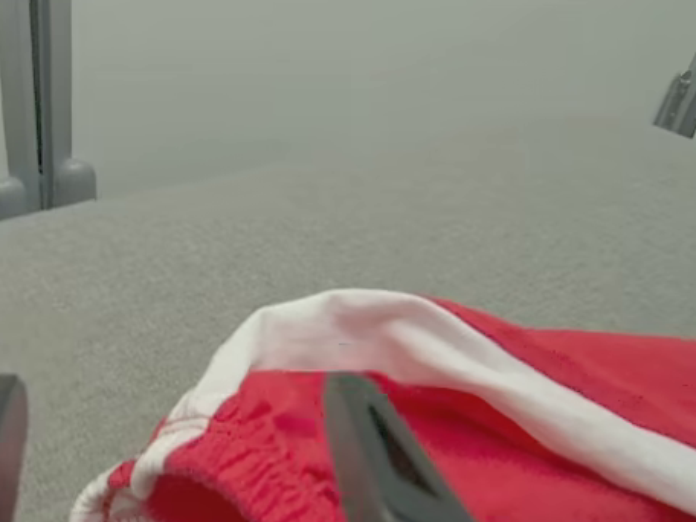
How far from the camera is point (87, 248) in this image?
35.5 centimetres

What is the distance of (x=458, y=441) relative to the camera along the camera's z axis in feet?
0.771

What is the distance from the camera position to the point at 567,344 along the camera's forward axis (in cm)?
26.3

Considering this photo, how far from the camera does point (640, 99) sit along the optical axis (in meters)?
1.236

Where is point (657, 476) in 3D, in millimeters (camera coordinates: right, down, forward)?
(87, 63, 229)

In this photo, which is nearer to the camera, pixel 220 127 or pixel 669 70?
pixel 220 127

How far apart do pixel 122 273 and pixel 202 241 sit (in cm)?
5.0

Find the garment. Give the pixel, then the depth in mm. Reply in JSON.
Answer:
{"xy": [588, 509], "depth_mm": 225}

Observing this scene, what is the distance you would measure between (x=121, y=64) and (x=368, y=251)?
1.287 feet

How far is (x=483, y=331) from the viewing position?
249 mm

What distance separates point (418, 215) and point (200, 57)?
0.376 metres

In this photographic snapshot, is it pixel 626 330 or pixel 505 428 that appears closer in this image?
pixel 505 428

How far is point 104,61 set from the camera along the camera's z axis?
0.655m

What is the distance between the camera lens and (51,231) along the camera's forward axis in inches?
14.61

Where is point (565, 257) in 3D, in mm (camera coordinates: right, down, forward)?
(109, 0, 417)

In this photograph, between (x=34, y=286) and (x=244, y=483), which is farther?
(x=34, y=286)

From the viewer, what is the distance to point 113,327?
0.295 metres

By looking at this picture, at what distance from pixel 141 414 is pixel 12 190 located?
463 mm
